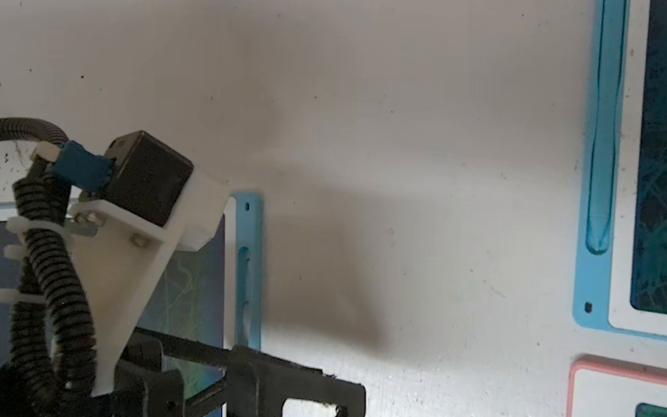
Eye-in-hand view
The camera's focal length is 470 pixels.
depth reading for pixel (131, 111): 36.2 cm
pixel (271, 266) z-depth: 29.8 cm
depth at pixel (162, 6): 35.6 cm
